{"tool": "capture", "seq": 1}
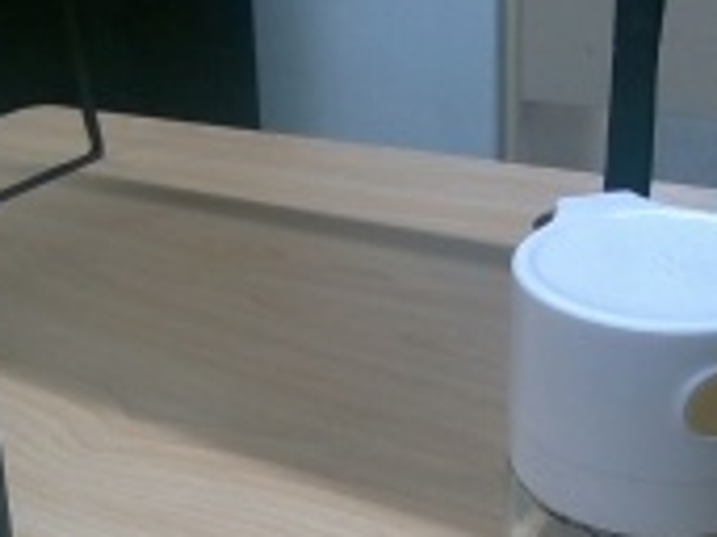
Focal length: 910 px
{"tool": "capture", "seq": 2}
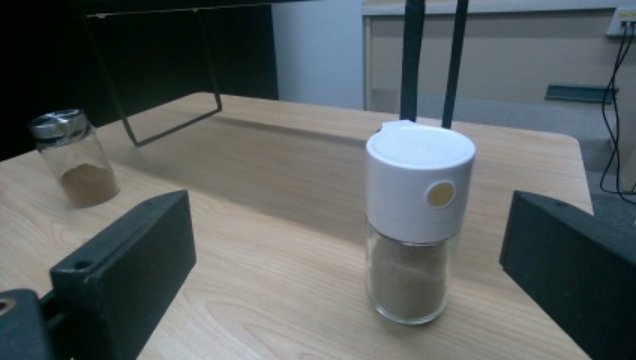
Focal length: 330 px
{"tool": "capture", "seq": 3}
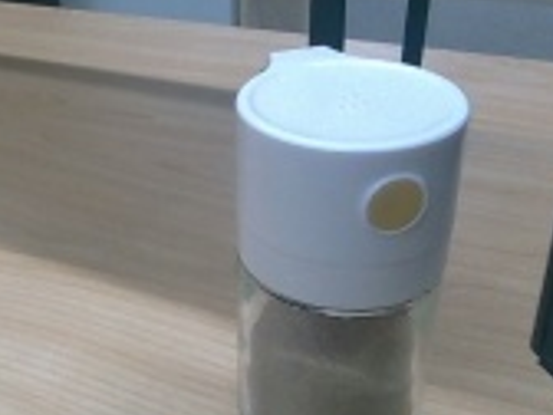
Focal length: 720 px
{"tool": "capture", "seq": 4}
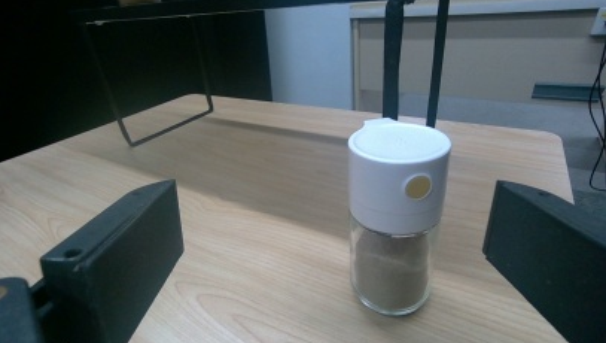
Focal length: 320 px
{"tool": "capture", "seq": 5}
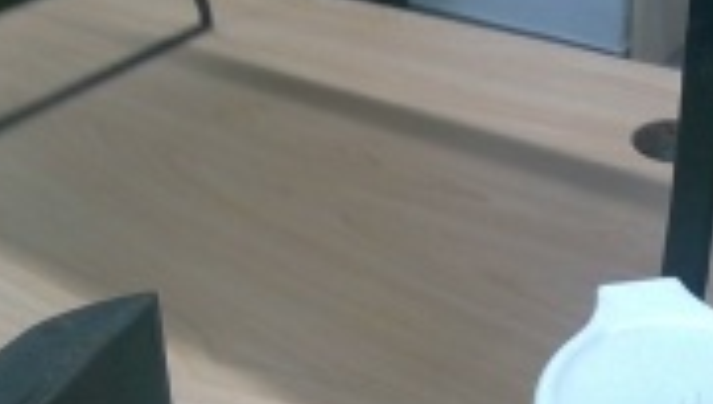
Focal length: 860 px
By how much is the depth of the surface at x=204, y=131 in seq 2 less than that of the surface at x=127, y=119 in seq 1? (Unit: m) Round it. 0.3
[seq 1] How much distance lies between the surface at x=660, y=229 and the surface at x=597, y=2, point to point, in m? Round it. 1.7
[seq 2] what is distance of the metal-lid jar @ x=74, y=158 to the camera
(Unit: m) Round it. 0.5
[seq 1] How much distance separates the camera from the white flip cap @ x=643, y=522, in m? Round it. 0.2
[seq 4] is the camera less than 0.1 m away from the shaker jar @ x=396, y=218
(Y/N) N
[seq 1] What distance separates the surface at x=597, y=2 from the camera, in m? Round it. 1.8
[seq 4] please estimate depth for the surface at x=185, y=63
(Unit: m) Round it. 1.6
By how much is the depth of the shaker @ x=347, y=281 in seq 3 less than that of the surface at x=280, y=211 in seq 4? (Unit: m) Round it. 0.2
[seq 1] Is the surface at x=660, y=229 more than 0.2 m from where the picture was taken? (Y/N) Y
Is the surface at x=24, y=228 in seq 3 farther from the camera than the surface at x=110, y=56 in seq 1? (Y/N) N
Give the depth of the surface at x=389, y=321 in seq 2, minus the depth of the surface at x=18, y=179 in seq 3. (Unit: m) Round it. -0.2
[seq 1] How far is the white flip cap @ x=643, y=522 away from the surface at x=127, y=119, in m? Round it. 0.9
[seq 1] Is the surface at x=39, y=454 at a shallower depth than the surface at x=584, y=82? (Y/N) Y
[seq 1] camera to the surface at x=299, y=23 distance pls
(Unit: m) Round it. 2.2
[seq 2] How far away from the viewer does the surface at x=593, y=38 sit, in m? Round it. 1.3
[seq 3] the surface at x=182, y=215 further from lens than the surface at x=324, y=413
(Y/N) Y
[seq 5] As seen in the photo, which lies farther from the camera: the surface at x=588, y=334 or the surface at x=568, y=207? surface at x=568, y=207
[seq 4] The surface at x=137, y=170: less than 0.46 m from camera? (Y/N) N
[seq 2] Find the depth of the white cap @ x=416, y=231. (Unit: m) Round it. 0.2
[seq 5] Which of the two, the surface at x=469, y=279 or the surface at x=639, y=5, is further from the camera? surface at x=639, y=5
